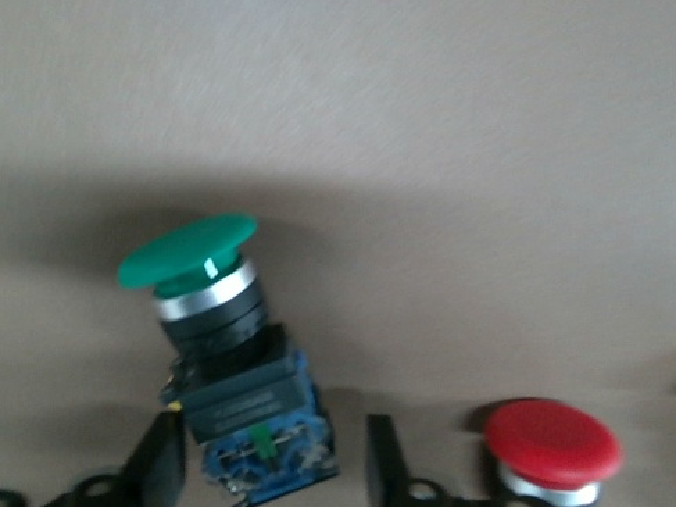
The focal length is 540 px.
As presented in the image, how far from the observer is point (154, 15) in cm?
15.0

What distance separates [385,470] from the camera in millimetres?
126

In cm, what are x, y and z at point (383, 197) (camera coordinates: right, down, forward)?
(1.4, -1.7, 16.9)

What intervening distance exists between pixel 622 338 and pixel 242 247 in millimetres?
134

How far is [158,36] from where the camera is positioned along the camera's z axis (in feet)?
0.50

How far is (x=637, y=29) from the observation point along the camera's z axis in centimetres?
17.1

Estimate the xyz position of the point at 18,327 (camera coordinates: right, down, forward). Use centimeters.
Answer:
(-9.8, 2.3, 15.9)

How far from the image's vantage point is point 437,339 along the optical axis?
180 mm

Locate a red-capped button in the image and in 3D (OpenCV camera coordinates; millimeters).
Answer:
(551,449), at (66, 60, 169)

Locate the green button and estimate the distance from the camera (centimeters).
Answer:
(207, 329), 14.3 centimeters

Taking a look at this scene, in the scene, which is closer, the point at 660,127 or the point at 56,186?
the point at 56,186

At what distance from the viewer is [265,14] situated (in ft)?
0.51

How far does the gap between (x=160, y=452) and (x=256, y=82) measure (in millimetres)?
106

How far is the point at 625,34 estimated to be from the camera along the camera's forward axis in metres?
0.17

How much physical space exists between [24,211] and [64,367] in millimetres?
49

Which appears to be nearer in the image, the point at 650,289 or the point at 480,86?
the point at 480,86

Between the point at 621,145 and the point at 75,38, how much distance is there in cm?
17.1

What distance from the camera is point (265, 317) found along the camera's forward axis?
0.15m
